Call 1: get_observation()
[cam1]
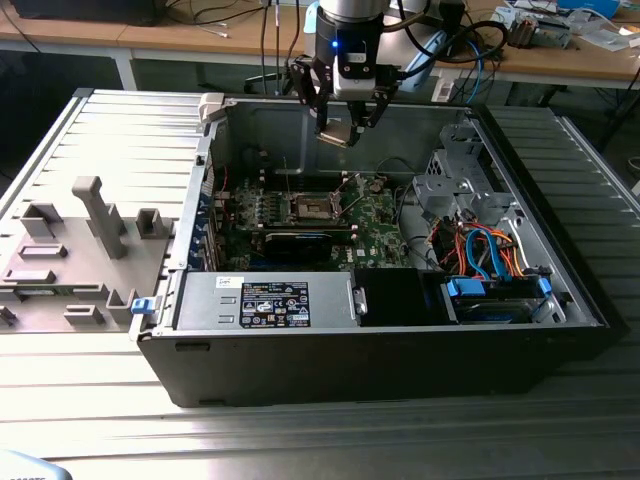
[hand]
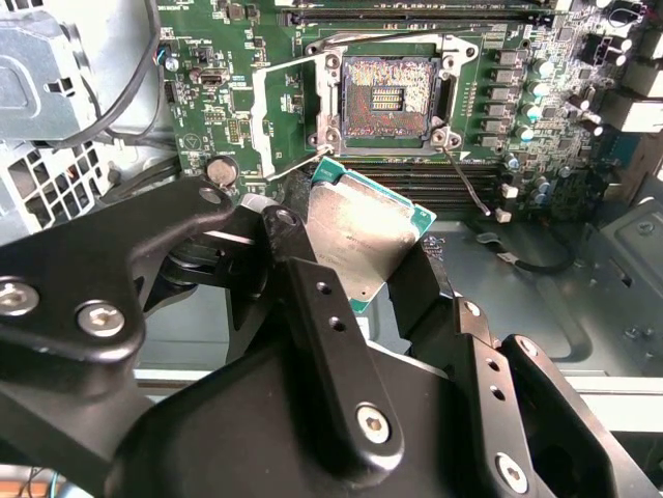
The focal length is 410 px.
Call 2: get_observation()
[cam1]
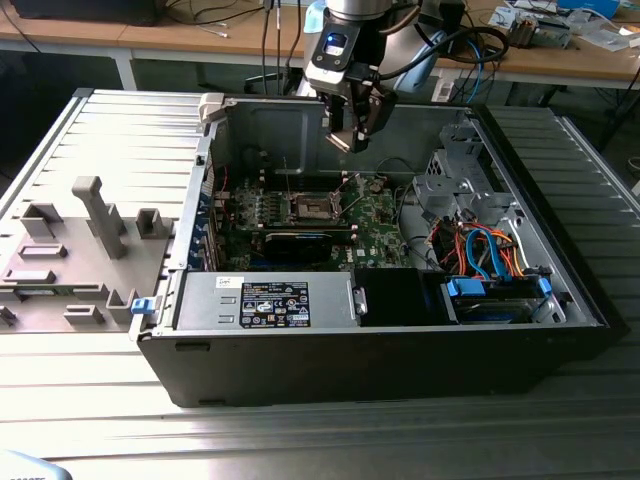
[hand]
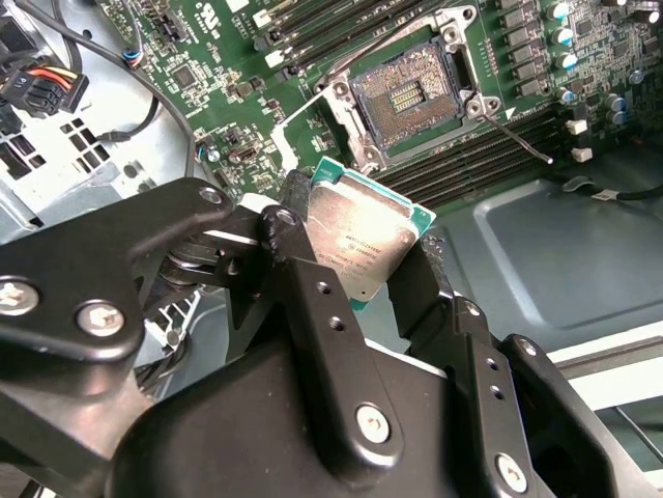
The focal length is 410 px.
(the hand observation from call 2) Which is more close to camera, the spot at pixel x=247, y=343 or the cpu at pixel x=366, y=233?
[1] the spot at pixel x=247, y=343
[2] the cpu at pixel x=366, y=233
[1]
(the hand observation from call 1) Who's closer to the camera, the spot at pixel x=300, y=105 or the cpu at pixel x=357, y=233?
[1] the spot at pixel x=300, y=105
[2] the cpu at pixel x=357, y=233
[2]
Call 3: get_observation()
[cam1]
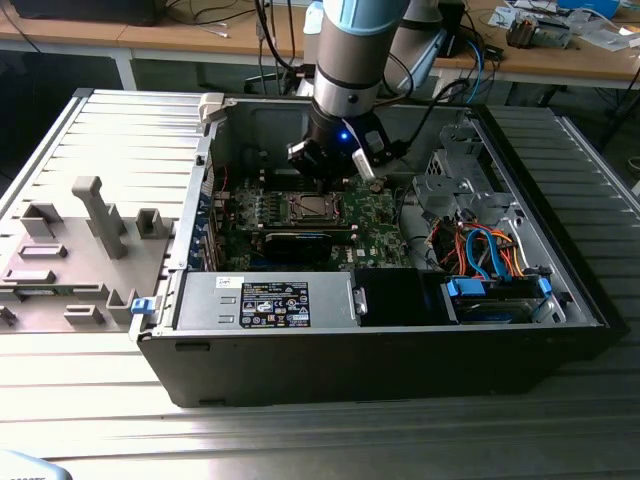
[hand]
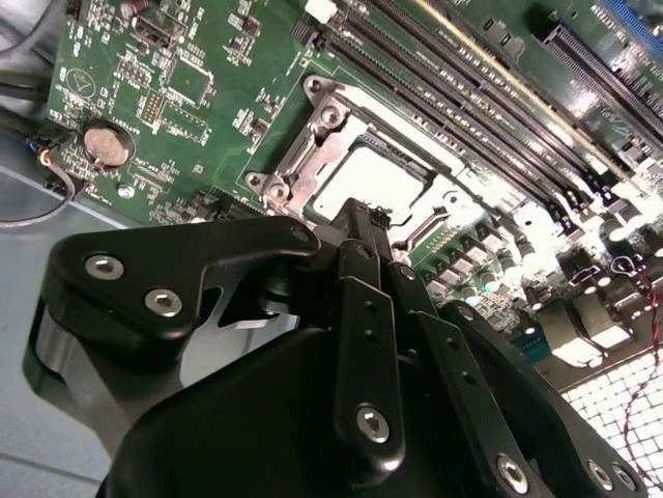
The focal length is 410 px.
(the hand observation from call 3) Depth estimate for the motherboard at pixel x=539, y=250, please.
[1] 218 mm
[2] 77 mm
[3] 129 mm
[1]
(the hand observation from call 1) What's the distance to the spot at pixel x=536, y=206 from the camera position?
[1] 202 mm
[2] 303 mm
[2]
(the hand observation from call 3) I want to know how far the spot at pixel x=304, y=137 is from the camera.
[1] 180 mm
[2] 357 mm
[1]
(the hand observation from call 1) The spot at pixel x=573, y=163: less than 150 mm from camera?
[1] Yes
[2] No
[2]
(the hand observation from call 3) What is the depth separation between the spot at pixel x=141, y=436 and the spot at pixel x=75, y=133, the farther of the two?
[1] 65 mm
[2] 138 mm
[2]
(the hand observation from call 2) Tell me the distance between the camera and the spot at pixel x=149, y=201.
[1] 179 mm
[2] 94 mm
[2]
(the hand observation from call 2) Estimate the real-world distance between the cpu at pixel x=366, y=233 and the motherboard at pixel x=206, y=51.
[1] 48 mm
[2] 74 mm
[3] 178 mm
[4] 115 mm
[3]
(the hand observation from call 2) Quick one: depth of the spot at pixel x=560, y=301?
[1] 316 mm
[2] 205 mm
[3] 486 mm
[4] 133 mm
[2]
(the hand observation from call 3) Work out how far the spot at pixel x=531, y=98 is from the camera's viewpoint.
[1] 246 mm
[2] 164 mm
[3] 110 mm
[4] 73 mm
[2]
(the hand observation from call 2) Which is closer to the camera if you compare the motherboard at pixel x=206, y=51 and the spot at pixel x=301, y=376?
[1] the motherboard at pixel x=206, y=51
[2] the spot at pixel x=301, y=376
[2]
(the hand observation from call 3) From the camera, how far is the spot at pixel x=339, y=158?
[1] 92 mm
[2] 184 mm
[2]
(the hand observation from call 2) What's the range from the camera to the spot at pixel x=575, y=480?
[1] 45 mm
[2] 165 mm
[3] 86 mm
[3]
